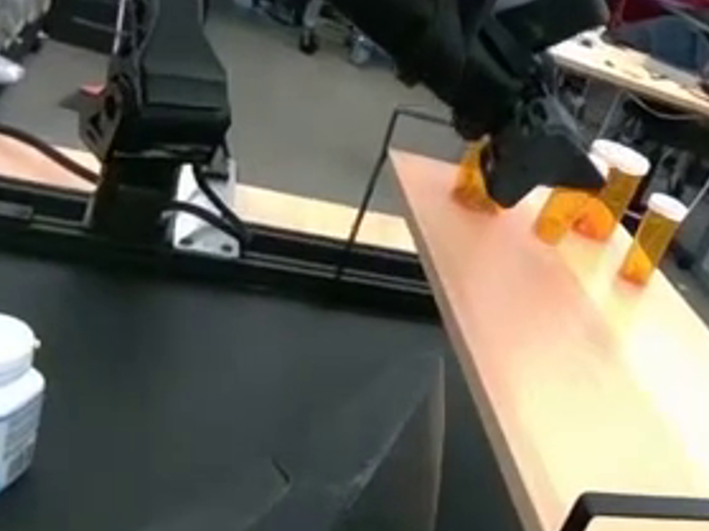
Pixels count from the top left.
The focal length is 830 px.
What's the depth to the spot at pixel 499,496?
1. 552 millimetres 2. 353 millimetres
1. 552 millimetres
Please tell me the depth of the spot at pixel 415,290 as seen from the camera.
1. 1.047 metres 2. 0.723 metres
2. 0.723 metres
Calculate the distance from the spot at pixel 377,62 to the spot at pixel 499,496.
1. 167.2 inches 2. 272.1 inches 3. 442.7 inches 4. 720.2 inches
1. 167.2 inches
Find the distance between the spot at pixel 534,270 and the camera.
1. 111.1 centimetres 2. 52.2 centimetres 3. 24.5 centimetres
2. 52.2 centimetres
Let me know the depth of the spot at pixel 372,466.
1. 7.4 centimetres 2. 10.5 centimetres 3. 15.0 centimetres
1. 7.4 centimetres
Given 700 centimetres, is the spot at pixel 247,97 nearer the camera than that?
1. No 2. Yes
2. Yes
